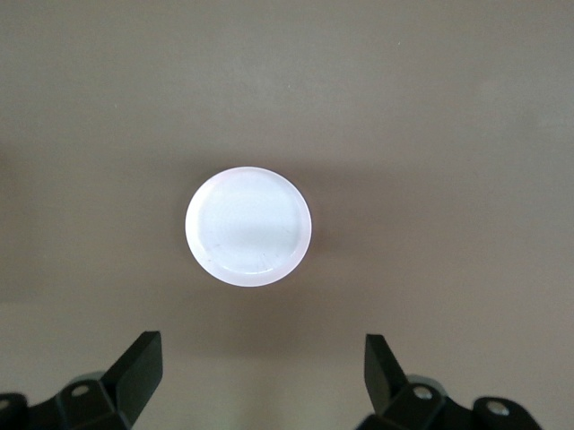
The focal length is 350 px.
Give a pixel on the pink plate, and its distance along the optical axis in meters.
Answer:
[248, 225], 0.526 meters

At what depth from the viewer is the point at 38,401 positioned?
0.593 m

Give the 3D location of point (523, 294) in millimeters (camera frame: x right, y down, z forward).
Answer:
(396, 131, 581)

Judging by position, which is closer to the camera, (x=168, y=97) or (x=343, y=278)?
(x=168, y=97)

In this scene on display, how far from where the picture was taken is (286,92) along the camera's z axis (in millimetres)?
483

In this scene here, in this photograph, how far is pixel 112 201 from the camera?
1.677ft

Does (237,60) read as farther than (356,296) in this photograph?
No

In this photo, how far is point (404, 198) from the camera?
0.529 m

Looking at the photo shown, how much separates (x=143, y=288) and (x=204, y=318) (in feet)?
0.353

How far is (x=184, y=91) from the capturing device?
1.564ft

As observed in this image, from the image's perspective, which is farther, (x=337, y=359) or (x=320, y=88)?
(x=337, y=359)

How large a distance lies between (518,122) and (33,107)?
692mm

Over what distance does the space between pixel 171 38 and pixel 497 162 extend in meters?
0.500

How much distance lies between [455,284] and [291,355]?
299 mm

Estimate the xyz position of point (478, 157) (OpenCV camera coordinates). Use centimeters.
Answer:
(28.4, -8.9, 51.8)

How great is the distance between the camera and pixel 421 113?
0.498 m

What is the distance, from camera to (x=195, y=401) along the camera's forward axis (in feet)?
1.988

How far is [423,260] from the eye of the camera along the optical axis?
0.557 m
